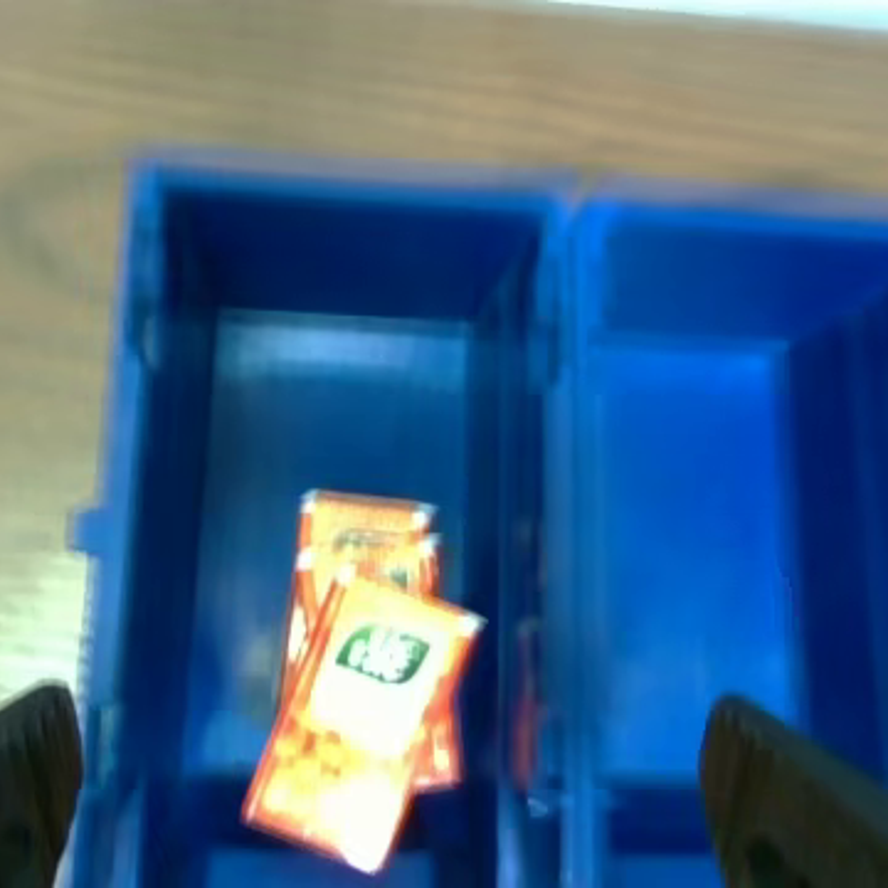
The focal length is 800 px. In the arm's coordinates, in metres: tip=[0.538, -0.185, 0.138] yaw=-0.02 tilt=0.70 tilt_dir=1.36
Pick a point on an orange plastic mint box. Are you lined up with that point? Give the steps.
Orange plastic mint box: at (381, 669)
Spot straight below the gripper: (335, 683)
Gap right in the picture ≈ 0.010 m
Gap up in the picture ≈ 0.003 m
Picture right, in the arm's axes = (cos(yaw), sin(yaw)) = (cos(-0.02), sin(-0.02)) = (1.000, -0.020)
Picture up, in the arm's axes = (-sin(yaw), cos(yaw)) = (0.020, 1.000)
Move = gap right × picture right + gap up × picture up = 0.010 × (1.000, -0.020) + 0.003 × (0.020, 1.000) = (0.010, 0.003) m
New position = tip + move = (0.538, -0.185) + (0.010, 0.003) = (0.548, -0.182) m
Distance to move = √(0.010² + 0.003²) = 0.010 m
Lined up (within 0.02 m)? 0.010 < 0.02, so yes
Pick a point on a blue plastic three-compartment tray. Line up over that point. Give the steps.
Blue plastic three-compartment tray: at (780, 432)
Spot straight below the gripper: (335, 683)
Gap right in the picture ≈ 0.139 m
Gap up in the picture ≈ 0.075 m
Picture right, in the arm's axes = (cos(yaw), sin(yaw)) = (cos(-0.02), sin(-0.02)) = (1.000, -0.020)
Picture up, in the arm's axes = (-sin(yaw), cos(yaw)) = (0.020, 1.000)
Move = gap right × picture right + gap up × picture up = 0.139 × (1.000, -0.020) + 0.075 × (0.020, 1.000) = (0.141, 0.072) m
New position = tip + move = (0.538, -0.185) + (0.141, 0.072) = (0.679, -0.113) m
Distance to move = √(0.141² + 0.072²) = 0.158 m
Lined up before moving (within 0.02 m)? 0.158 ≥ 0.02, so no
